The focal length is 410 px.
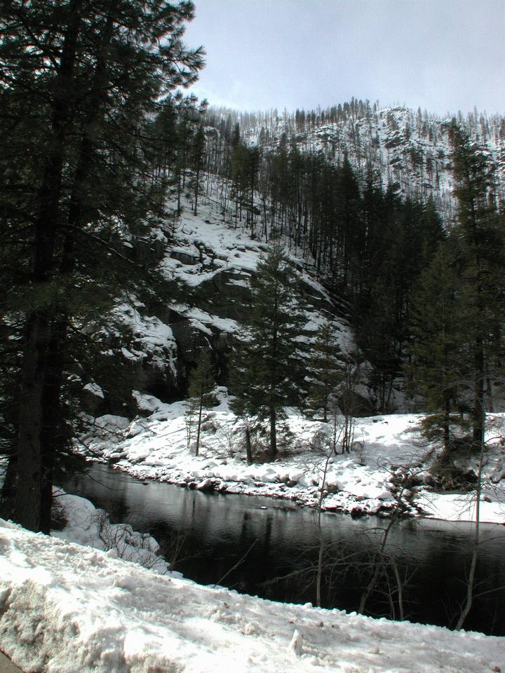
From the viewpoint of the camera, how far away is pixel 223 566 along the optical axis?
38.6ft

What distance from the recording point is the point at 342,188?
50188 millimetres

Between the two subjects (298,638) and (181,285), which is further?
(181,285)

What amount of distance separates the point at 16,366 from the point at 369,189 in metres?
51.2

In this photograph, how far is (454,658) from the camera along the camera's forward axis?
9.40 ft

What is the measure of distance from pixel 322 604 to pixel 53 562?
28.2 feet

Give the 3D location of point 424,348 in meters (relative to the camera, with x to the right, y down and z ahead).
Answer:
(9.89, 0.66, 23.28)

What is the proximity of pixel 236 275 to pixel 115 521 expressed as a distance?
2781 cm

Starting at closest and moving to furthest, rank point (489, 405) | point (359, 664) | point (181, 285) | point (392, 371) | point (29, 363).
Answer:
point (359, 664) < point (29, 363) < point (181, 285) < point (489, 405) < point (392, 371)

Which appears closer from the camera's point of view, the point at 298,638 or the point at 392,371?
the point at 298,638

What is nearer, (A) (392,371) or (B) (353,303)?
(A) (392,371)

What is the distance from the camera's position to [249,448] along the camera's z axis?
25.5 metres

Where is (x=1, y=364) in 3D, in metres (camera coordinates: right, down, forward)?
(-4.01, 0.45, 6.46)

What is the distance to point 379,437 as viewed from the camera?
24.7m

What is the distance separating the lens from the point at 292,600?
9617 millimetres

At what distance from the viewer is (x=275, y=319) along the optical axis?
1024 inches

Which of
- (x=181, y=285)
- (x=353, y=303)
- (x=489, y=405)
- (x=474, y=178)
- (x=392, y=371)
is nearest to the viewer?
(x=181, y=285)

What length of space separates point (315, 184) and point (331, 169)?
367cm

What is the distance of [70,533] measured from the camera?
1027 centimetres

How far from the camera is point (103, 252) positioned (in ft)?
22.0

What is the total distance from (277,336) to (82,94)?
839 inches

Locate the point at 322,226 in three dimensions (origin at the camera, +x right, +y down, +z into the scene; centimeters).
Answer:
(897, -1420, 5206)

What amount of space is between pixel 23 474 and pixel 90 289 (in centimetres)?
297
